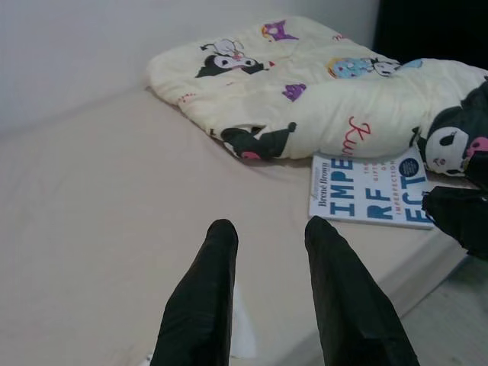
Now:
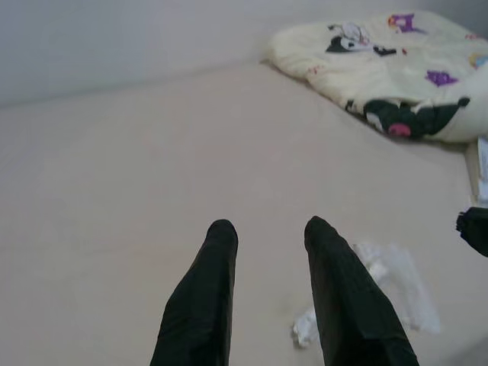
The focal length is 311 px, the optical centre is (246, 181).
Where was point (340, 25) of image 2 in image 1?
[213, 43]
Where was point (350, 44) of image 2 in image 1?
[224, 62]
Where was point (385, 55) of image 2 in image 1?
[252, 72]
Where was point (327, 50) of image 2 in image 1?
[199, 74]
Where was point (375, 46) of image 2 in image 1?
[248, 60]
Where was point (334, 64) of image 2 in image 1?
[202, 90]
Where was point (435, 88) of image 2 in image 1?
[287, 106]
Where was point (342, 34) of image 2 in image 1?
[216, 52]
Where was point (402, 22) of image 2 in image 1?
[275, 30]
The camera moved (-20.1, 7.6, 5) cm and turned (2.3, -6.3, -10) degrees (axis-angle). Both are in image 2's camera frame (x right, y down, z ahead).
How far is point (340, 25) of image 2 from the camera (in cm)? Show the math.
Match in image 1: (213, 43)
Lens distortion: small
With the camera's turn undone = (213, 43) rotated by (-2.3, 6.3, 10) degrees = (270, 57)
Disparity in x = 270 - 340 = -70 px
Pixels from centre = 270 - 246 = 24 px
Depth = (focal length * move right - pixels from centre * move ahead) / disparity = (311 * (-20.1) - 24 * 5) / (-70) = (-6251.1 - 120) / (-70) = -6371.1 / (-70) = 91.0 cm
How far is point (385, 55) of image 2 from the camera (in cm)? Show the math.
Match in image 1: (252, 72)
Lens distortion: small
With the camera's turn undone = (252, 72) rotated by (-2.3, 6.3, 10) degrees = (304, 90)
Disparity in x = 304 - 385 = -81 px
Pixels from centre = 304 - 246 = 58 px
Depth = (focal length * move right - pixels from centre * move ahead) / disparity = (311 * (-20.1) - 58 * 5) / (-81) = (-6251.1 - 290) / (-81) = -6541.1 / (-81) = 80.8 cm
